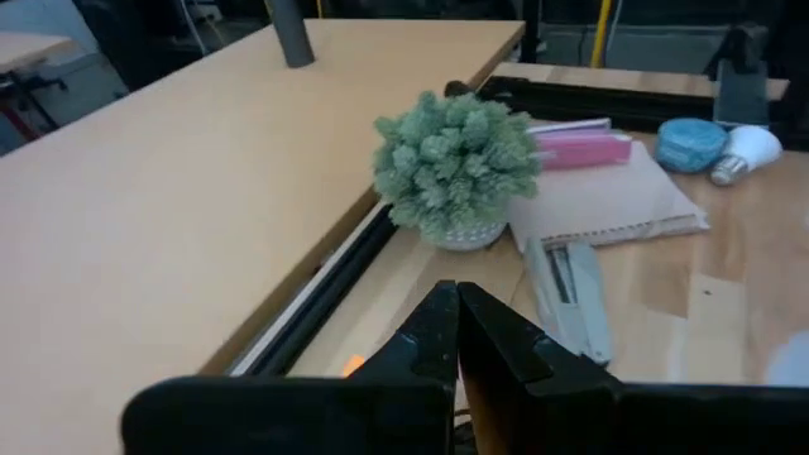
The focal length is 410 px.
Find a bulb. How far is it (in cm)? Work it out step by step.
Pixel: (754, 147)
Edge pixels: (730, 132), (751, 171)
Size in the image = √((751 - 730)² + (171 - 132)²) = 44 px
Actual size ≈ 4.6 cm
Distance = focal length · actual size / size in the image = 410 · 4.6 / 44 = 42.9 cm
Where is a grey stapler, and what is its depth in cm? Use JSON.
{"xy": [563, 266], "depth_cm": 34.4}
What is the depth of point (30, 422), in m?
0.337
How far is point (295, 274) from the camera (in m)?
0.428
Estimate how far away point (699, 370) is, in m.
0.287
